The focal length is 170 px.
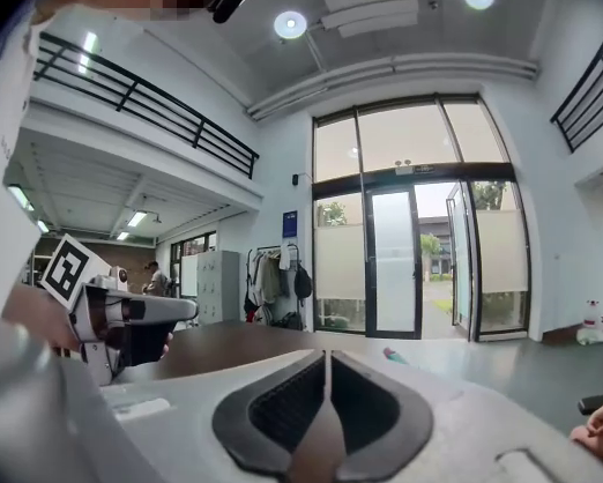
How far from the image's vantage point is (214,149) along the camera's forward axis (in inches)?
111.05

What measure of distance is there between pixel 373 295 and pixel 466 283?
1456mm

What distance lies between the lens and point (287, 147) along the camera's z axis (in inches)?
132.62

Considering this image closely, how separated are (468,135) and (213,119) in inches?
176.22

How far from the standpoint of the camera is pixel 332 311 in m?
2.708

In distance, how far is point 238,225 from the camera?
143.52 inches

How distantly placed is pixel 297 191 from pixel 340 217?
34.38 inches

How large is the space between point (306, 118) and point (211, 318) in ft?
14.435

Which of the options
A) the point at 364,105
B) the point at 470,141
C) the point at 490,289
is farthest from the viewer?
the point at 364,105

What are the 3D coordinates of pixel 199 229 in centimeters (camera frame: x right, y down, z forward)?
(-285.0, -37.8, 467.8)

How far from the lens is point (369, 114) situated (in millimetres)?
2940

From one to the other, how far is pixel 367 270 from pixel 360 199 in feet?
3.887

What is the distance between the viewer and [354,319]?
2505mm

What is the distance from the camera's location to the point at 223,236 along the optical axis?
3854 mm

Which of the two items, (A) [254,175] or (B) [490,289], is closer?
(B) [490,289]

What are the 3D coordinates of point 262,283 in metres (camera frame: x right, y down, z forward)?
(-0.568, 0.599, 2.484)

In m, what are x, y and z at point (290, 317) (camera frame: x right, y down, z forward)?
(-0.185, 1.124, 2.478)

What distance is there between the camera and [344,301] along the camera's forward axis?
2627 millimetres

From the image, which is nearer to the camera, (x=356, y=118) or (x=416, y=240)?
(x=416, y=240)

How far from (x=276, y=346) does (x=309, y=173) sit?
2.972 m

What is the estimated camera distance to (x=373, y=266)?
2.460 m

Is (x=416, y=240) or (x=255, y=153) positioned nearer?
(x=416, y=240)

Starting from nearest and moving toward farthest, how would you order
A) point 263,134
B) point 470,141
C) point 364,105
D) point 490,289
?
point 490,289, point 470,141, point 364,105, point 263,134
